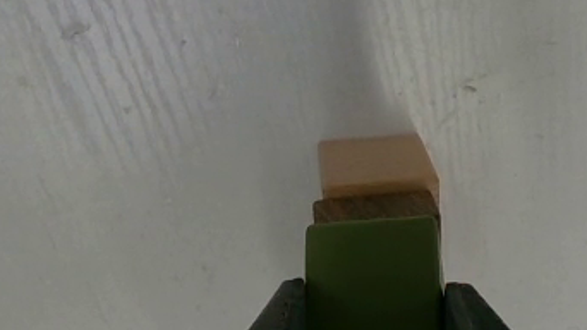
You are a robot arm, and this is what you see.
Compared with the fingertips, the plain tan block at (359, 167) sits off to the side by 0.7 cm to the left.
Measured along the approach axis, the fingertips are short of the plain tan block at (359, 167) by 4.0 cm.
I need to move sideways to line up with the green block at (373, 270), and the move is 0.2 cm to the left.
